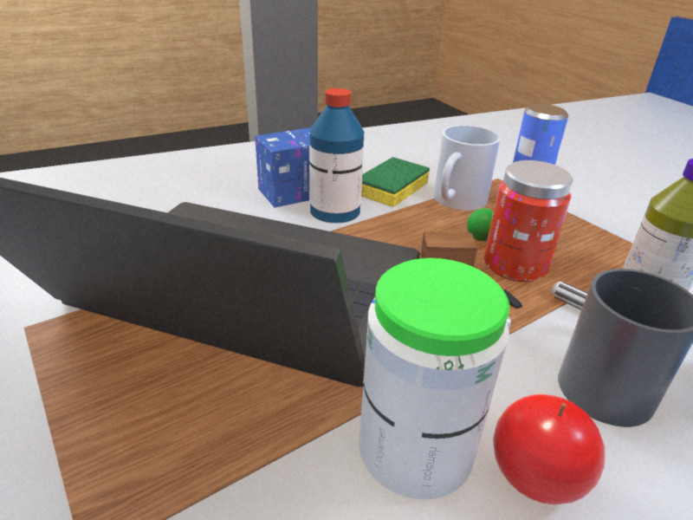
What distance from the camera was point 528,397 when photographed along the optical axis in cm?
35.5

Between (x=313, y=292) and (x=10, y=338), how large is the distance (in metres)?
0.335

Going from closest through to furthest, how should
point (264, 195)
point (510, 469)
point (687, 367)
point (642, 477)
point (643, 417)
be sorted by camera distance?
1. point (510, 469)
2. point (642, 477)
3. point (643, 417)
4. point (687, 367)
5. point (264, 195)

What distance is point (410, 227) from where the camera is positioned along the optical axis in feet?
2.152

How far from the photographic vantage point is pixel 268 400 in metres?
0.416

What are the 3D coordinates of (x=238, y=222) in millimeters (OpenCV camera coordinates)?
(-131, -46, 629)

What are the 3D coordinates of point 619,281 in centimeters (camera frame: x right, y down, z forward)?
(22.2, 1.7, 42.0)

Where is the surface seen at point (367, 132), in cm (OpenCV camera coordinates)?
(3.9, -23.3, 94.4)

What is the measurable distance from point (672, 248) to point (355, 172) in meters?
0.344

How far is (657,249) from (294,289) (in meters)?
0.387

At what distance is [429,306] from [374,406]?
78 millimetres

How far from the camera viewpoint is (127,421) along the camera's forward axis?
0.394 meters

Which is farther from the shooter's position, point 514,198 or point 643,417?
point 514,198

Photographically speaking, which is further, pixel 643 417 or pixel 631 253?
pixel 631 253

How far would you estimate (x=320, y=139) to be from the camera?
60.5 centimetres

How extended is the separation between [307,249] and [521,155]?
0.486 m

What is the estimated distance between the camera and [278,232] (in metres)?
0.611

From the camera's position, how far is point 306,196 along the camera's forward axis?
0.704 meters

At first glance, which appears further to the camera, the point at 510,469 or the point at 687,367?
the point at 687,367

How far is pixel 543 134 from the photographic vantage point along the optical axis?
635 millimetres

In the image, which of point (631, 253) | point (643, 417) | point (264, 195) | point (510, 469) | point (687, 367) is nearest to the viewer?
point (510, 469)

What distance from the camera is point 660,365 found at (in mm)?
370

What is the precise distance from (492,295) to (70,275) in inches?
13.02
